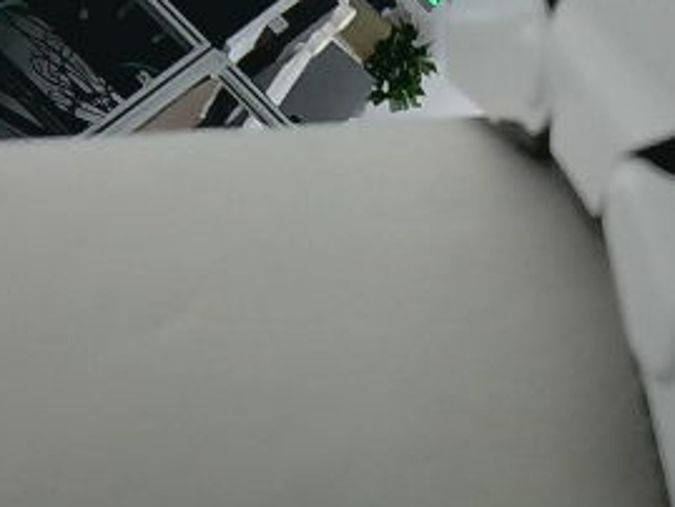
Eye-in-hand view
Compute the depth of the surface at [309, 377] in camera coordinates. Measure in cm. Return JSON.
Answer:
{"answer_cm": 9.9}
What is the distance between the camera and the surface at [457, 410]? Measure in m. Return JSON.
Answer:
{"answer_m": 0.097}
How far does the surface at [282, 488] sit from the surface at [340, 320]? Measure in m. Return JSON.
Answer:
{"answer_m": 0.015}
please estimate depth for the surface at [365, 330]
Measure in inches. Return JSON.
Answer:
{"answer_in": 3.9}
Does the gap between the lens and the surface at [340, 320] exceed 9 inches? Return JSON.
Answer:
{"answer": false}
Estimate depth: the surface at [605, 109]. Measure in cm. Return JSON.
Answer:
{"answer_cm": 9.1}
